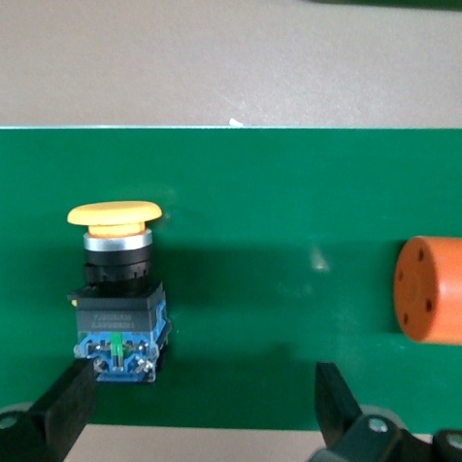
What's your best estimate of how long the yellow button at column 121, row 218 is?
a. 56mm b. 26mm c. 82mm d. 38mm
d.
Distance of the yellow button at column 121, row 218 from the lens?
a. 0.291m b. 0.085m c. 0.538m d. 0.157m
d.
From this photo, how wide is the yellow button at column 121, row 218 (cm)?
1.6cm
